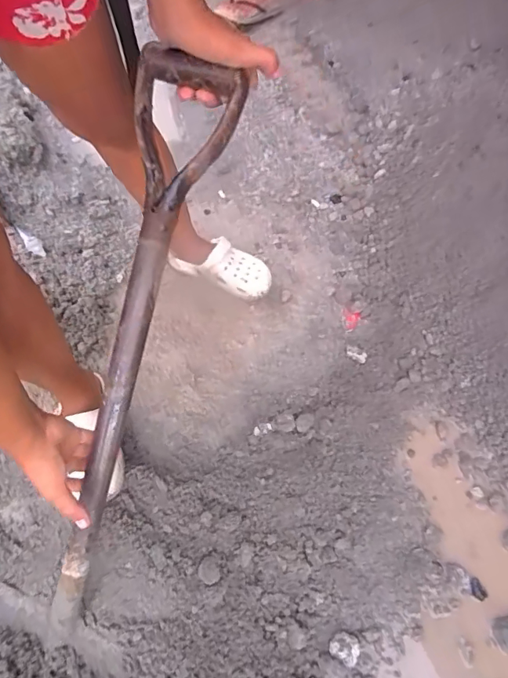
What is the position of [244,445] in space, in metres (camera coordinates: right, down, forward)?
(-0.016, 0.193, 0.842)

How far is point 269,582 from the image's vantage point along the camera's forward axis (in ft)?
2.466

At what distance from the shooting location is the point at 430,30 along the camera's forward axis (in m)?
1.601

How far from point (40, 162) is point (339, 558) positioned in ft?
3.858

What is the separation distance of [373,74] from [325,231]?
2.070 ft

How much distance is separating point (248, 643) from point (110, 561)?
0.813 feet

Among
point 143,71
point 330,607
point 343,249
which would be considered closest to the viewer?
point 143,71

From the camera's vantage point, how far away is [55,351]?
61.0cm

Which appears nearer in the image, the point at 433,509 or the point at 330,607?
the point at 330,607

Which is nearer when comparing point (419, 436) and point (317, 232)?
point (419, 436)

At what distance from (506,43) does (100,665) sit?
1918 millimetres

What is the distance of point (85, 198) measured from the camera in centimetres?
119.2

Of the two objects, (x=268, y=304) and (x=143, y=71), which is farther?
(x=268, y=304)

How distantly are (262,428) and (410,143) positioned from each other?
2.942 ft

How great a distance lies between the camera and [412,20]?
5.461 ft

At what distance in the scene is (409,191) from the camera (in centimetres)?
113.9

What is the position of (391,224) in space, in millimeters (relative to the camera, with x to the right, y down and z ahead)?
(332, -277, 1125)

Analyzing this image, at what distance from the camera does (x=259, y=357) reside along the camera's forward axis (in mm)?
992

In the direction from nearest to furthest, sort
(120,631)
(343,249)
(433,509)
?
1. (120,631)
2. (433,509)
3. (343,249)

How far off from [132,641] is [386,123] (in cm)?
134.7

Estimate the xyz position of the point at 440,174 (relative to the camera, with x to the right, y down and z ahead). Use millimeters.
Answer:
(444, -391, 1111)

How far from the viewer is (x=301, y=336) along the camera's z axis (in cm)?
102.2

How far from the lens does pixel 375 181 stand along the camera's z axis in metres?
1.203
